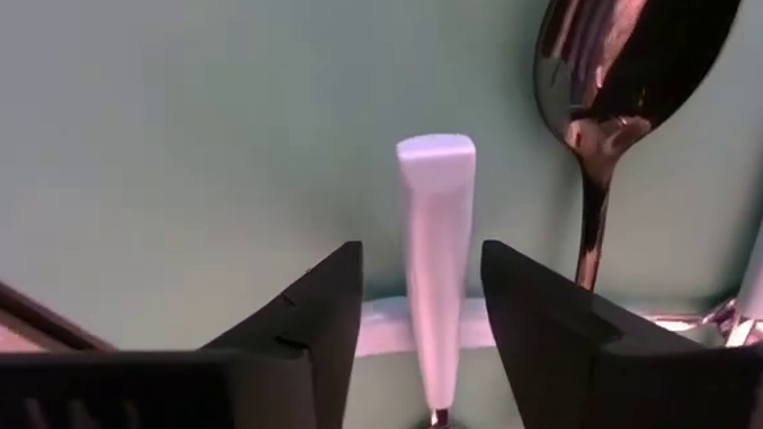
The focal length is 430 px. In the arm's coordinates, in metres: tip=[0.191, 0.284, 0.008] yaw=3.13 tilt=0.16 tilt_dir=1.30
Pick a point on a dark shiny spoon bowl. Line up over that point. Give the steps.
Dark shiny spoon bowl: at (630, 37)
Where the gripper would land: (433, 265)
Error right in the image ≈ 0.034 m
Error up in the image ≈ 0.056 m
Image right, in the arm's axes = (cos(yaw), sin(yaw)) = (cos(3.13), sin(3.13)) = (-1.000, 0.012)
Image up, in the arm's axes = (-sin(yaw), cos(yaw)) = (-0.012, -1.000)
Move = error right × image right + error up × image up = 0.034 × (-1.000, 0.012) + 0.056 × (-0.012, -1.000) = (-0.035, -0.056) m
New position = tip + move = (0.191, 0.284) + (-0.035, -0.056) = (0.156, 0.228) m
Length of the move = √((-0.035)² + (-0.056)²) = 0.066 m
Lined up already (within 0.02 m)? 0.066 ≥ 0.02, so no
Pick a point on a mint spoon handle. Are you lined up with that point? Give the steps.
Mint spoon handle: at (436, 220)
Where the gripper would land: (433, 265)
Error right in the image ≈ -0.001 m
Error up in the image ≈ 0.019 m
Image right, in the arm's axes = (cos(yaw), sin(yaw)) = (cos(3.13), sin(3.13)) = (-1.000, 0.012)
Image up, in the arm's axes = (-sin(yaw), cos(yaw)) = (-0.012, -1.000)
Move = error right × image right + error up × image up = -0.001 × (-1.000, 0.012) + 0.019 × (-0.012, -1.000) = (0.001, -0.019) m
New position = tip + move = (0.191, 0.284) + (0.001, -0.019) = (0.192, 0.265) m
Length of the move = √(0.001² + (-0.019)²) = 0.019 m
Lined up (within 0.02 m)? 0.019 < 0.02, so yes
